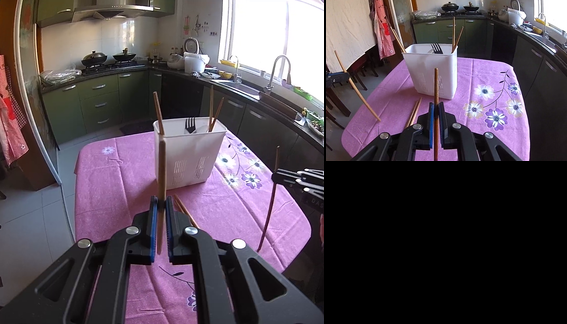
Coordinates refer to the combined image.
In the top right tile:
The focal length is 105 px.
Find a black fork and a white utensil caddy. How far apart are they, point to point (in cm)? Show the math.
Black fork: pixel (437, 48), depth ≈ 28.3 cm
White utensil caddy: pixel (430, 72), depth ≈ 27.4 cm
Offset across the image ≈ 7.1 cm
Depth offset = 28.3 - 27.4 = 0.9 cm
Straight-line distance = √(offset across the image² + depth offset²) = √(7.1² + 0.9²) = 7.2 cm
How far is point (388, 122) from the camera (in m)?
0.284
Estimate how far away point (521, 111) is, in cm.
23.0
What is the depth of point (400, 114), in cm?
30.4
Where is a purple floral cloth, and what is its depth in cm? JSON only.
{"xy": [486, 74], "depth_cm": 39.2}
